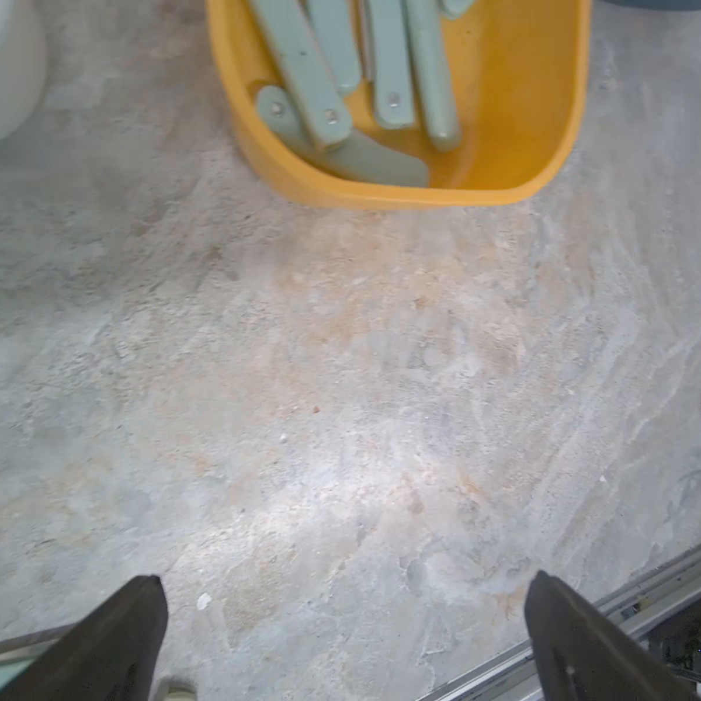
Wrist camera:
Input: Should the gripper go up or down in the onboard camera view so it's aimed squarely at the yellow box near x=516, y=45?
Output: In the picture, up.
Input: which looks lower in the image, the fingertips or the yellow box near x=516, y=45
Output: In the image, the fingertips appear lower than the yellow box near x=516, y=45.
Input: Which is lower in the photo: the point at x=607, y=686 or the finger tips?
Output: The point at x=607, y=686 is lower in the photo.
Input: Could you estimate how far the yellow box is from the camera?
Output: About 20.3cm.
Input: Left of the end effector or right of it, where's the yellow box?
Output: It's right for the yellow box.
